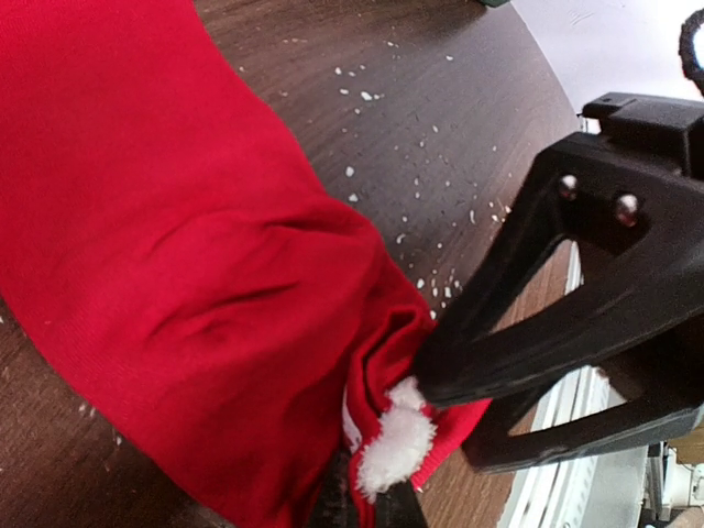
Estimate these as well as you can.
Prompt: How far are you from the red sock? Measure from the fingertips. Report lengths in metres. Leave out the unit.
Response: 0.069

